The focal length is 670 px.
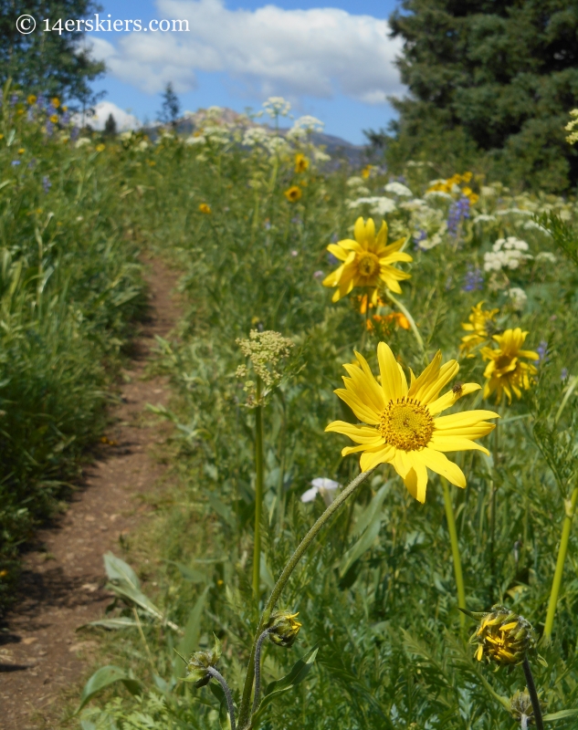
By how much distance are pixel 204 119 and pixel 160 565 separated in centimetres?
637

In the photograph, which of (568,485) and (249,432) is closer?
(568,485)

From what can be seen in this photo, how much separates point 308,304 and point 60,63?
24.1 meters

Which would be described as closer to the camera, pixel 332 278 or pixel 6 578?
pixel 332 278

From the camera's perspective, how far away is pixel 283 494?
2.04 m

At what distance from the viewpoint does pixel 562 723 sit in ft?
3.51

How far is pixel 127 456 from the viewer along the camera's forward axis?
3311mm

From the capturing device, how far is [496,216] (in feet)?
18.9

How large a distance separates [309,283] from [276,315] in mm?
671

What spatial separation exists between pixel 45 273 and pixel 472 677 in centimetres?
313

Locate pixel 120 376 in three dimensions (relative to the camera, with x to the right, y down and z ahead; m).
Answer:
(-1.03, 0.07, 4.12)

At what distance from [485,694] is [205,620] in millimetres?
1019

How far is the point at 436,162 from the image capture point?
12.2m

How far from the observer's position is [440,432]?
3.35ft

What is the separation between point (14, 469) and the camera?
8.63 feet

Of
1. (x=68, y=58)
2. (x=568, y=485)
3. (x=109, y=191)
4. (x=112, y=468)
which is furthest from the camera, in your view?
(x=68, y=58)

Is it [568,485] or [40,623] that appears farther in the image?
[40,623]

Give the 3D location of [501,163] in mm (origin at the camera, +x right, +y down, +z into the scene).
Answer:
(5198, -4919, 16484)

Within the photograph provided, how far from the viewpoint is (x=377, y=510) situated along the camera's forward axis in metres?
1.83

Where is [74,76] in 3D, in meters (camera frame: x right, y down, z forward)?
(-8.41, -11.32, 26.44)

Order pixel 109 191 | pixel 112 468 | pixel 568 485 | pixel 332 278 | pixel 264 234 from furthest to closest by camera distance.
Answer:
pixel 109 191
pixel 264 234
pixel 112 468
pixel 332 278
pixel 568 485

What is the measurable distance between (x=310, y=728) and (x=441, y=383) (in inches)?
28.7

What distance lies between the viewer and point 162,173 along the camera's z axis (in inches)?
380
